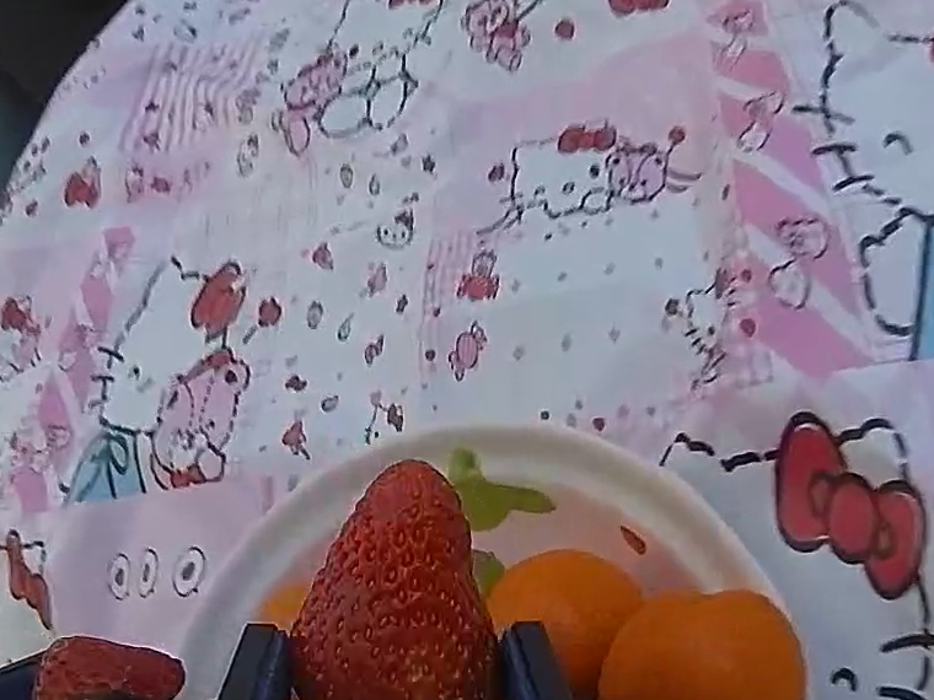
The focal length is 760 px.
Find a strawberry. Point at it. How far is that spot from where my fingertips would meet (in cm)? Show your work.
Where the fingertips would meet: at (399, 661), depth ≈ 12.9 cm
Strawberry: at (393, 647), depth ≈ 11.3 cm
Forward = object depth − fingertip depth = 11.3 − 12.9 = -1.6 cm
Right of the fingertips ≈ -0.1 cm
Down from the fingertips ≈ -0.7 cm
Distance = √(forward² + right² + down²) = √((-1.6)² + (-0.1)² + (-0.7)²) = 1.7 cm
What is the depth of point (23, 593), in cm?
32.0
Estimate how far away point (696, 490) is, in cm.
18.0
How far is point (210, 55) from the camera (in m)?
0.43
